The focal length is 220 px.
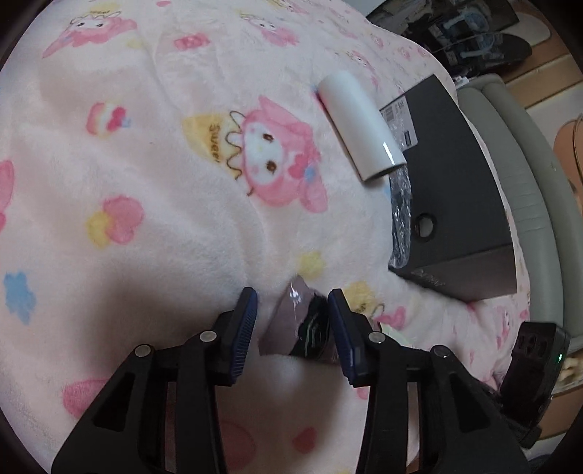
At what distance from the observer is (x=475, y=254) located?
123mm

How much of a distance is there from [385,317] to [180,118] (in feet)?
0.590

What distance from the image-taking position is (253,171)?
115mm

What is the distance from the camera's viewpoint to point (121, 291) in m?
0.067

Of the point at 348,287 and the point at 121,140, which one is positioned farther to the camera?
the point at 348,287

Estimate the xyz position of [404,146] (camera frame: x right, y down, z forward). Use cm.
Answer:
(12.6, -10.1, 20.9)

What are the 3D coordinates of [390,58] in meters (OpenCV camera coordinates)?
(0.353, -0.627, 0.538)

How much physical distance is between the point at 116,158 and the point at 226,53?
126 mm

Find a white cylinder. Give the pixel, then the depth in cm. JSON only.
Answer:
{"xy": [361, 128], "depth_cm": 15.3}

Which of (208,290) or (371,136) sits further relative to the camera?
(371,136)

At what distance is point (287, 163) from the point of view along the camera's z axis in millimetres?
129

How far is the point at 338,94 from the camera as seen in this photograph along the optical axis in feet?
0.498

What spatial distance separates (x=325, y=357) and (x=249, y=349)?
0.042 m

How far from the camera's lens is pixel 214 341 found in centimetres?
7.1

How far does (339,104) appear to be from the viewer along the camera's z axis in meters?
0.154

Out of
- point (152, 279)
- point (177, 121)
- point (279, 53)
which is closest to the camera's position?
point (152, 279)

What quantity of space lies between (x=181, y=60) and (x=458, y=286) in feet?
1.099

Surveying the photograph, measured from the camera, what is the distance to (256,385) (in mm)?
85

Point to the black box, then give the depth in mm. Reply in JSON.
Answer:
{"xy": [459, 190], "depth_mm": 144}
